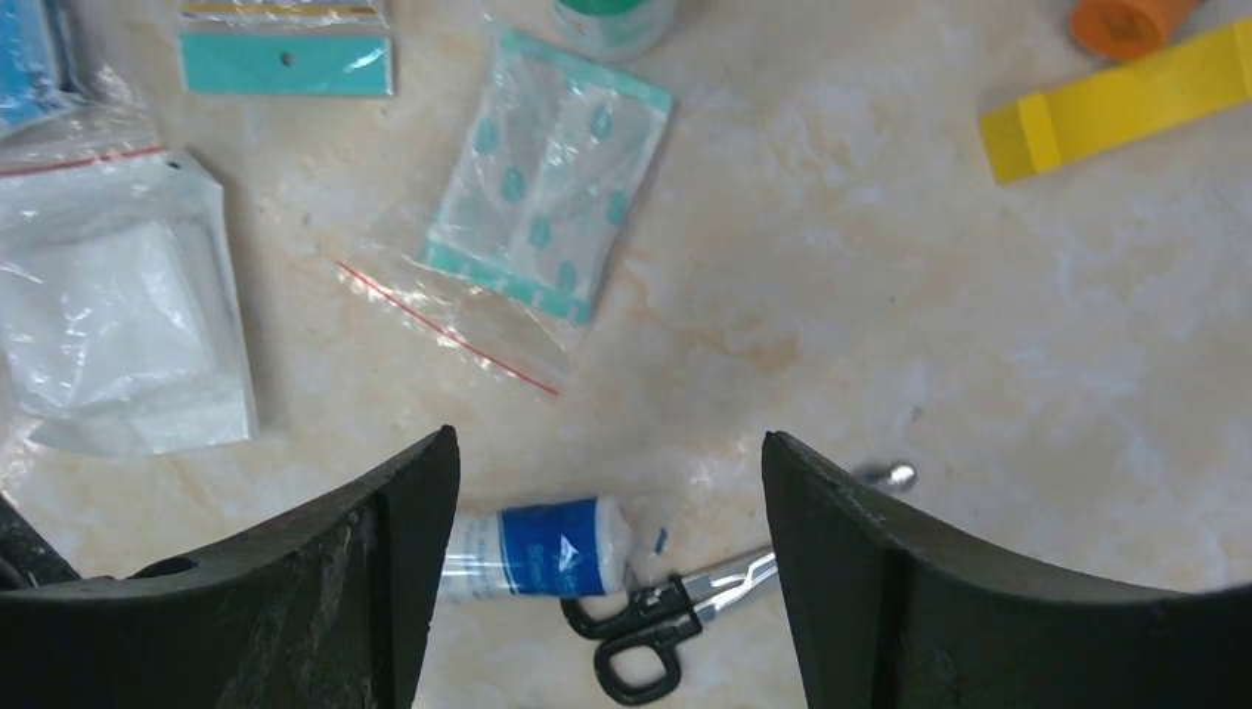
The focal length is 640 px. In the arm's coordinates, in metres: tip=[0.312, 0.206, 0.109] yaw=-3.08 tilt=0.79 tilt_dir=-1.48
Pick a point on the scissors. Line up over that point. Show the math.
Scissors: at (671, 612)
Spot straight below the gripper: (621, 392)
Offset right in the picture ≈ 0.019 m
Offset up in the picture ≈ -0.086 m
Picture right, in the arm's axes = (cos(yaw), sin(yaw)) = (cos(-3.08), sin(-3.08)) = (-0.998, -0.062)
Picture up, in the arm's axes = (-sin(yaw), cos(yaw)) = (0.062, -0.998)
Move = offset right × picture right + offset up × picture up = 0.019 × (-0.998, -0.062) + (-0.086) × (0.062, -0.998) = (-0.024, 0.085) m
Target = tip + move = (0.312, 0.206) + (-0.024, 0.085) = (0.288, 0.291) m
Length of the move = √((-0.024)² + 0.085²) = 0.088 m
Lined up to begin with (within 0.02 m)? 0.088 ≥ 0.02, so no
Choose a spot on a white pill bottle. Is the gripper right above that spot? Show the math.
White pill bottle: at (610, 30)
Spot straight below the gripper: (621, 392)
Offset right in the picture ≈ -0.004 m
Offset up in the picture ≈ 0.120 m
Picture right, in the arm's axes = (cos(yaw), sin(yaw)) = (cos(-3.08), sin(-3.08)) = (-0.998, -0.062)
Picture up, in the arm's axes = (-sin(yaw), cos(yaw)) = (0.062, -0.998)
Move = offset right × picture right + offset up × picture up = -0.004 × (-0.998, -0.062) + 0.120 × (0.062, -0.998) = (0.011, -0.120) m
Target = tip + move = (0.312, 0.206) + (0.011, -0.120) = (0.323, 0.086) m
Length of the move = √(0.011² + (-0.120)²) = 0.121 m
Lined up (within 0.02 m)? 0.121 ≥ 0.02, so no
